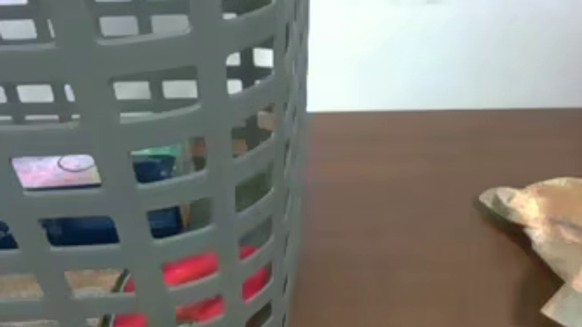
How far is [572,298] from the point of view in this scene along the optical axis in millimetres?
280

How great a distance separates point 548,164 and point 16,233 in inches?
17.33

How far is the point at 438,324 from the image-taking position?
0.326m

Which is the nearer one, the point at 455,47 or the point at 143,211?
the point at 143,211

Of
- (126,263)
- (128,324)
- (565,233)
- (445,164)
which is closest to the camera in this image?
(126,263)

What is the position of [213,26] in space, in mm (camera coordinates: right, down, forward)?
(-20, -36, 157)

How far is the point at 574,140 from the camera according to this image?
528mm

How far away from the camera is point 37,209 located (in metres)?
0.180

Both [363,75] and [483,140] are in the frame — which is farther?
[363,75]

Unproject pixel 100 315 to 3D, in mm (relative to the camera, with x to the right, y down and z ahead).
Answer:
(-72, 58, 216)

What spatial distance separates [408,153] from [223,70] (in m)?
0.382

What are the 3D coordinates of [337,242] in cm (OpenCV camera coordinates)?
(3.4, 5.8, 40.8)

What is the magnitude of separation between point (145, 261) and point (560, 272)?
0.269 m

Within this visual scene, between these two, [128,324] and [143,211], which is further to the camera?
[128,324]

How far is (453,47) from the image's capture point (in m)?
0.575

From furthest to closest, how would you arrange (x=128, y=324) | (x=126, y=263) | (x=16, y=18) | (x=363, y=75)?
(x=363, y=75), (x=16, y=18), (x=128, y=324), (x=126, y=263)

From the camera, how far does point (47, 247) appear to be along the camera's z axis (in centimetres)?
18.9

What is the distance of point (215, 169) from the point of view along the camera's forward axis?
18.3 centimetres

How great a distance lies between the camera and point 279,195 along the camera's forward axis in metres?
0.217

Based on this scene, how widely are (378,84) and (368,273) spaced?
0.282 meters

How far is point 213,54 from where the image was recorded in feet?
0.530

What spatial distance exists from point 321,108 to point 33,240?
1.514ft

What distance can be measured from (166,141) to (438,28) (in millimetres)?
454
